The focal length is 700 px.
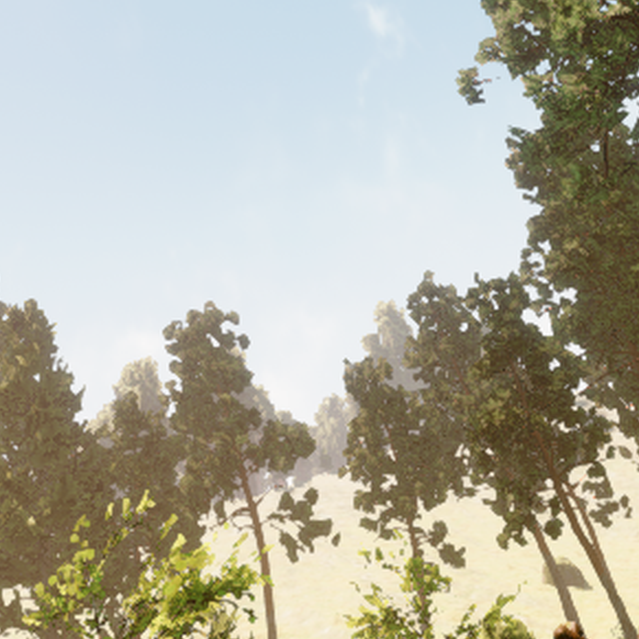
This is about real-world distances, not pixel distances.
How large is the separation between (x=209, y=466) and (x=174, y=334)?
42.3 ft

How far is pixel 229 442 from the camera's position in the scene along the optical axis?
5334 cm

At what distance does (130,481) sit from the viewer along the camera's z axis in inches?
1997

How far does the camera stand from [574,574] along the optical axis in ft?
241

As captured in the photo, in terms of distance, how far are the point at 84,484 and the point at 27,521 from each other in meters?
5.92

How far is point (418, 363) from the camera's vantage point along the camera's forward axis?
58.2 m

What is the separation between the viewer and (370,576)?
81516 millimetres

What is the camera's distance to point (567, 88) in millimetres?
32863

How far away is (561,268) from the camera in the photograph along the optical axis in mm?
45719

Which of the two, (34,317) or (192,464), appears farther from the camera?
(34,317)

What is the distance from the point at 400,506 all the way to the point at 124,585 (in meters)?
18.5

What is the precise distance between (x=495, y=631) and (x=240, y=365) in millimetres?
31254

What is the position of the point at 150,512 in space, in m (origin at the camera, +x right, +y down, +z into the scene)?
(-11.57, 13.07, 50.65)

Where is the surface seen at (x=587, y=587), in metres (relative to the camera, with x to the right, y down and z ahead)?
(27.62, 27.00, 73.71)

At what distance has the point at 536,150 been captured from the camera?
4148cm

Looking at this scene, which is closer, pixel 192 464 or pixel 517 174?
pixel 192 464

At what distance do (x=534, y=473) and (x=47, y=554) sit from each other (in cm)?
3128

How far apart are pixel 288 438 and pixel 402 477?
9717 millimetres

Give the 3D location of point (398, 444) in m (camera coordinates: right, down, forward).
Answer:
(5.80, 8.70, 51.25)

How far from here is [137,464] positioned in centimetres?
5099
